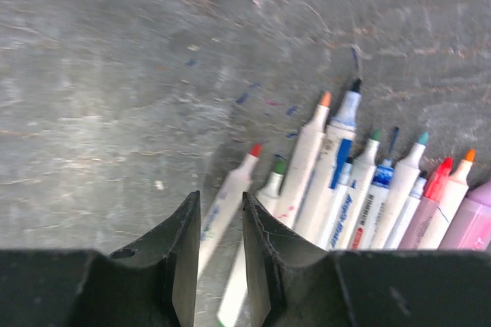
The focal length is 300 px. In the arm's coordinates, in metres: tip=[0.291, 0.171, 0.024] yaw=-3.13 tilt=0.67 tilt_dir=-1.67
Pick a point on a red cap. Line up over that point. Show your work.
Red cap: at (440, 177)
Going straight down, the gripper lands at: (219, 187)
Error right in the picture ≈ 0.129 m
Error up in the picture ≈ 0.005 m
Picture right, in the arm's axes = (cos(yaw), sin(yaw)) = (cos(-3.13), sin(-3.13)) = (-1.000, -0.012)
Picture up, in the arm's axes = (-sin(yaw), cos(yaw)) = (0.012, -1.000)
Move = error right * picture right + error up * picture up = 0.129 * (-1.000, -0.012) + 0.005 * (0.012, -1.000) = (-0.129, -0.007) m
Goal = tip + move = (0.291, 0.171) + (-0.129, -0.007) = (0.162, 0.164) m
Distance to move = sqrt((-0.129)^2 + (-0.007)^2) = 0.129 m
Already lined up (within 0.02 m)? 0.129 >= 0.02, so no
